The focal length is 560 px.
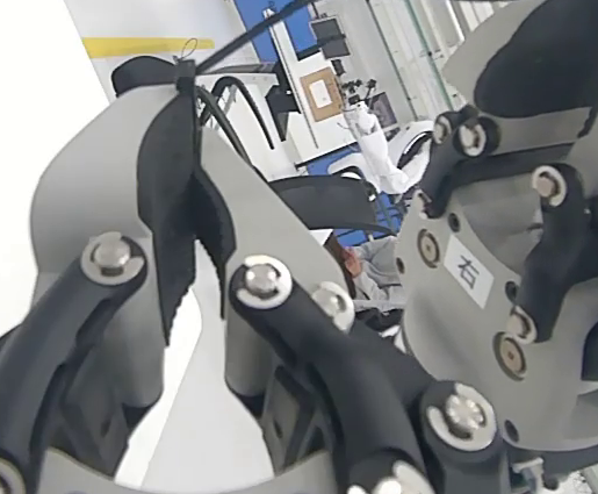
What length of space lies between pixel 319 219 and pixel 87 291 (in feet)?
4.294

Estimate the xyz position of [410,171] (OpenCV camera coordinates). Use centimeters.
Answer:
(49.6, -34.4, 260.6)

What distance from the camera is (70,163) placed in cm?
9.9

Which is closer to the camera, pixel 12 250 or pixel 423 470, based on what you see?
pixel 423 470

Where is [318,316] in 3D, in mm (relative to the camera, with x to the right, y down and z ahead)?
(3, 10, 88)

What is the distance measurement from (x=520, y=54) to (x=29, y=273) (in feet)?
1.177

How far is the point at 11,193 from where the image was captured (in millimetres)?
387

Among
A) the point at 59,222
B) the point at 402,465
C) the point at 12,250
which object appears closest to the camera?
the point at 402,465

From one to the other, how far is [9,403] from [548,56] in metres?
0.125

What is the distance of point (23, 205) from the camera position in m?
0.401

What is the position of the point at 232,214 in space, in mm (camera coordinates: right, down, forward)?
(-12, -6, 107)

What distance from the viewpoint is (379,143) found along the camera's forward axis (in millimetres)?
2547

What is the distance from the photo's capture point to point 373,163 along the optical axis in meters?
2.569

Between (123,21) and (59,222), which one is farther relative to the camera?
(123,21)

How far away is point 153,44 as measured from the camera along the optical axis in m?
3.150

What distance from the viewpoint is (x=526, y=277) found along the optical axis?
143 mm

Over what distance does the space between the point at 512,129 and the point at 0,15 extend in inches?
18.33

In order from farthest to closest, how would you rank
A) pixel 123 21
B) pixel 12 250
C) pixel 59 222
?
pixel 123 21, pixel 12 250, pixel 59 222

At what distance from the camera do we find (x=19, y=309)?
363 millimetres

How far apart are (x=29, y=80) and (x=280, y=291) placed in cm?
46.4

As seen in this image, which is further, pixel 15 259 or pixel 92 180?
pixel 15 259

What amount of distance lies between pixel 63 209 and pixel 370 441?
0.204 feet

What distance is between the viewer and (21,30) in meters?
0.467
